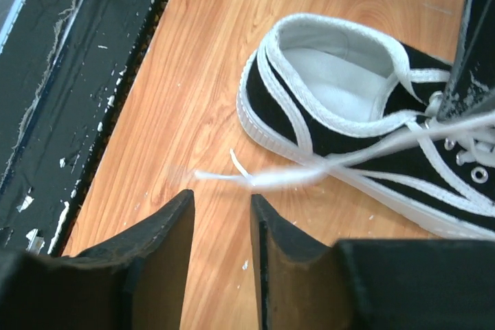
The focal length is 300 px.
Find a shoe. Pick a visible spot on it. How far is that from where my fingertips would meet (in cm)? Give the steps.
Where the fingertips would meet: pixel (221, 199), depth ~ 14.9 cm
Shoe: pixel (339, 94), depth ~ 18.8 cm
Forward = object depth - fingertip depth = 18.8 - 14.9 = 3.9 cm
Right of the fingertips ~ 7.5 cm
Down from the fingertips ~ -6.2 cm
Straight-line distance = sqrt(forward**2 + right**2 + down**2) = sqrt(3.9**2 + 7.5**2 + (-6.2)**2) = 10.5 cm
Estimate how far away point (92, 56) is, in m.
0.26
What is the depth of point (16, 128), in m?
0.25
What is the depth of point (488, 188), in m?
0.16
